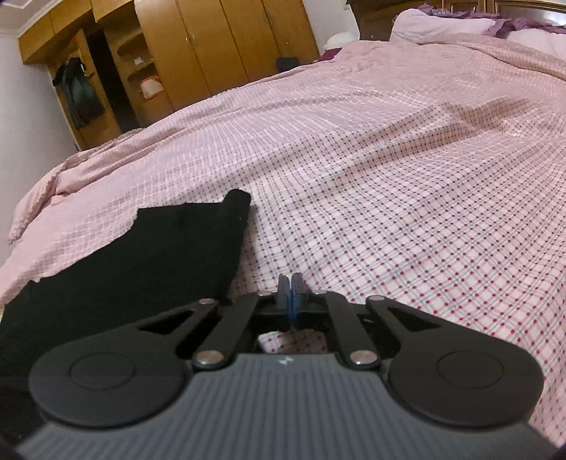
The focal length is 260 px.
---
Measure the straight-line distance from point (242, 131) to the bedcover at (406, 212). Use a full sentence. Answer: The actual distance between point (242, 131) and the bedcover at (406, 212) is close to 0.40 meters.
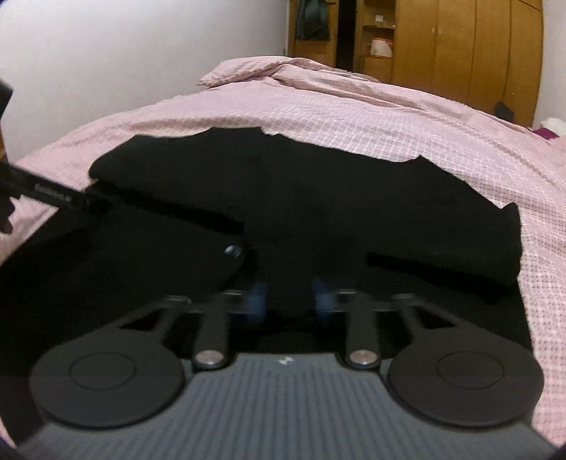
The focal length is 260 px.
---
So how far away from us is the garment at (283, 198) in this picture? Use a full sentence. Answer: The range from the camera to the garment at (283, 198) is 0.25 meters.
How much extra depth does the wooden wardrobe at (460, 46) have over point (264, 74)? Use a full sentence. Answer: In this image, the wooden wardrobe at (460, 46) is behind point (264, 74) by roughly 0.74 meters.
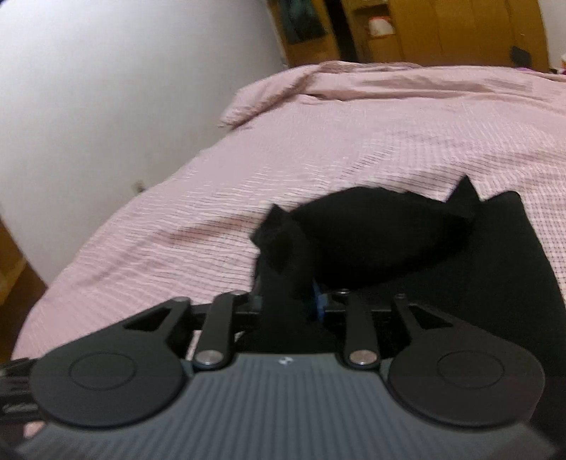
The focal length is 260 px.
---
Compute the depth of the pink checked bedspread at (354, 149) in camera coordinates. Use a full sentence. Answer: The distance between the lens and the pink checked bedspread at (354, 149) is 0.42 meters.
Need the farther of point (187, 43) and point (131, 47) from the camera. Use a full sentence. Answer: Comparing how far point (187, 43) and point (131, 47) are from the camera, the farther is point (187, 43).
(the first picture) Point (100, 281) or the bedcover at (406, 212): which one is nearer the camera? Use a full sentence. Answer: Comparing point (100, 281) and the bedcover at (406, 212), the smaller distance from the camera belongs to the bedcover at (406, 212).
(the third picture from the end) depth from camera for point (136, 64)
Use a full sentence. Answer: The range from the camera to point (136, 64) is 2.26 meters.
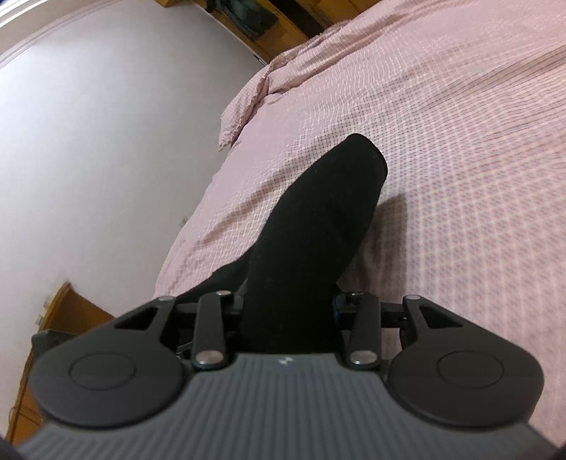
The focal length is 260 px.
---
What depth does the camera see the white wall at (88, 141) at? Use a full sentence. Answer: The white wall at (88, 141) is at a depth of 1.33 meters.
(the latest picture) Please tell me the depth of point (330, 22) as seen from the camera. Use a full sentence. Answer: The range from the camera to point (330, 22) is 2.21 meters.
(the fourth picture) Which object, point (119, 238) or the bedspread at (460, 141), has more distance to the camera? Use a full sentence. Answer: Between point (119, 238) and the bedspread at (460, 141), the one lying at greater depth is point (119, 238).
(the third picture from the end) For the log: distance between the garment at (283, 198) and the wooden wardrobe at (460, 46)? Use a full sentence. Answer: Measured in 3D, the distance from the garment at (283, 198) to the wooden wardrobe at (460, 46) is 2.82 meters.
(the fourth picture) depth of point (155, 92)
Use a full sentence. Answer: The range from the camera to point (155, 92) is 1.80 meters.
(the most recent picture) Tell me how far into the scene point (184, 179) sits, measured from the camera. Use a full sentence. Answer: Point (184, 179) has a depth from the camera of 1.86 meters.
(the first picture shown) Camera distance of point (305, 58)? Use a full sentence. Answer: Looking through the camera, point (305, 58) is about 2.49 meters away.
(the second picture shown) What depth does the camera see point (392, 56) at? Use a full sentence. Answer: The distance between the lens and point (392, 56) is 2.18 meters.
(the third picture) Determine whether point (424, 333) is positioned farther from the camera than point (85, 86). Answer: No
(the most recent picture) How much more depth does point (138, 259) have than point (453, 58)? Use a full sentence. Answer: The depth gap between point (453, 58) and the farther point (138, 259) is 1.18 meters.
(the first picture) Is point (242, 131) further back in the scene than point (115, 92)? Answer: No
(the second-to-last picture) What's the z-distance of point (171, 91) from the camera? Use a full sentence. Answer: The depth of point (171, 91) is 1.54 meters.
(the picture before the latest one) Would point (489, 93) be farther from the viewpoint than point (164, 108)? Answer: No
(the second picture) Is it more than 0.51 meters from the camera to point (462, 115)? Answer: Yes
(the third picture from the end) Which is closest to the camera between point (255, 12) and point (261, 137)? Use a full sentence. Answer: Comparing how far point (255, 12) and point (261, 137) are from the camera, the nearer is point (261, 137).
